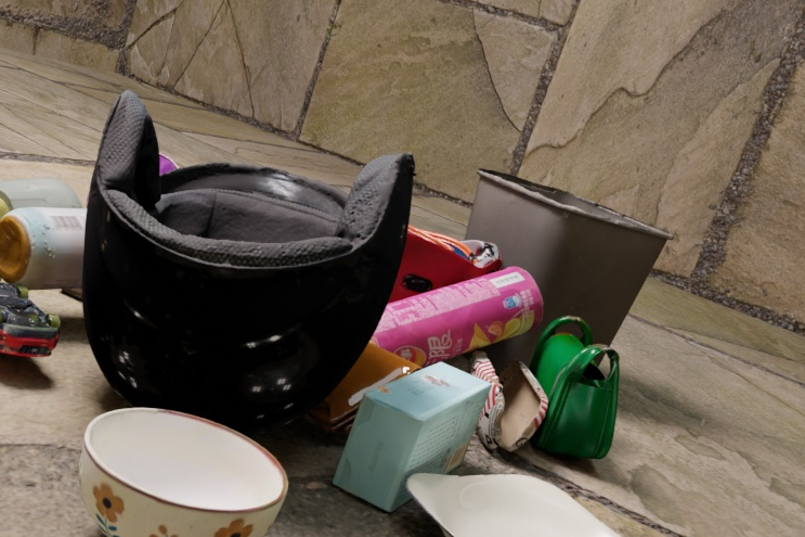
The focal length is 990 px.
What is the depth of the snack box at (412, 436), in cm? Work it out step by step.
Edges: (443, 362), (376, 507)
True span: about 12.3 cm
Span in pixels = sqrt((443 - 376)^2 + (507 - 362)^2) = 160 px
Distance = focal length * true span / span in pixels = 990 * 12.3 / 160 = 76.1 cm
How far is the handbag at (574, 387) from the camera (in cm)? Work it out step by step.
Edges: (577, 316), (570, 456)
True span: about 13.5 cm
Span in pixels = sqrt((577 - 570)^2 + (456 - 316)^2) = 140 px
Distance = focal length * true span / span in pixels = 990 * 13.5 / 140 = 95.5 cm
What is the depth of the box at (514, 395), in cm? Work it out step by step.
Edges: (510, 362), (509, 451)
True span: about 8.4 cm
Span in pixels = sqrt((510 - 509)^2 + (451 - 362)^2) = 89 px
Distance = focal length * true span / span in pixels = 990 * 8.4 / 89 = 93.4 cm
